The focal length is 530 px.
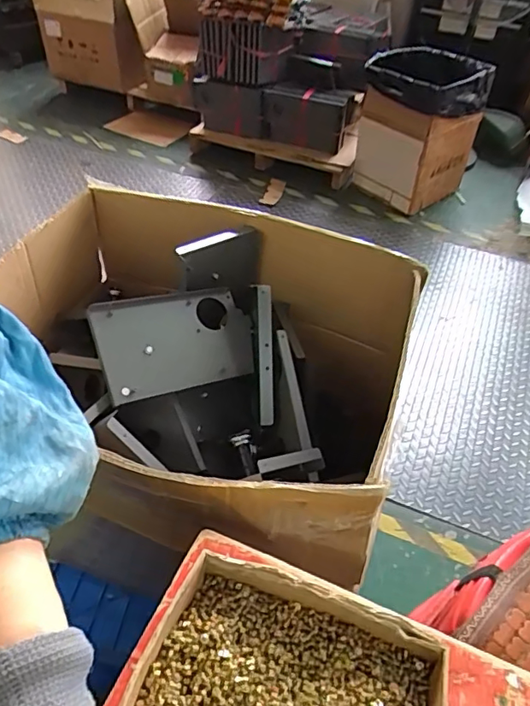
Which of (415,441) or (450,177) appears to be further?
(450,177)

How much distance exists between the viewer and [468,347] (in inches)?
70.80

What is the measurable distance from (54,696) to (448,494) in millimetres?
1354

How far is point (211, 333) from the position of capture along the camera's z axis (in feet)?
2.707

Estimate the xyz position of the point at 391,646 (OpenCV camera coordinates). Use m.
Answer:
(0.100, 0.231, 0.420)

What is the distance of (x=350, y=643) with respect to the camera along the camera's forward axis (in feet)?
1.362

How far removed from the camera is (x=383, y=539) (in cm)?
130.7

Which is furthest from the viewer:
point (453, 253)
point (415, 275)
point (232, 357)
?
point (453, 253)

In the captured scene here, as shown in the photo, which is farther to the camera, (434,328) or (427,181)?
(427,181)

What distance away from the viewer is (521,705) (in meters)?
0.409

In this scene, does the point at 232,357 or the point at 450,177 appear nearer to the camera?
the point at 232,357

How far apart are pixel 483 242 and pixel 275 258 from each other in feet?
5.699

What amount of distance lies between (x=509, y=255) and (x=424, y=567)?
154.0 cm

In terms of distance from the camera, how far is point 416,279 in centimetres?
74.7

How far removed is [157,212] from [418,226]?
1.791m

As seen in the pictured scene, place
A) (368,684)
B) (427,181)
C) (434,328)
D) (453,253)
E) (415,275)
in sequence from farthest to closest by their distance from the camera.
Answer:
(427,181) > (453,253) > (434,328) > (415,275) > (368,684)

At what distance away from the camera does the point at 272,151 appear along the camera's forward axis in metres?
2.751

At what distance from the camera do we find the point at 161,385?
73.8 cm

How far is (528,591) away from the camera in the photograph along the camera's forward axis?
0.708m

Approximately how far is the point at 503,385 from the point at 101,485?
1.441m

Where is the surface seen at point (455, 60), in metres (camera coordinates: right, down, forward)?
(0.869, -1.337, 2.436)

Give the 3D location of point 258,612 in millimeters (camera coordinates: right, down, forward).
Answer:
(-5, 209, 430)

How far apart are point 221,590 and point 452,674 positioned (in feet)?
0.639
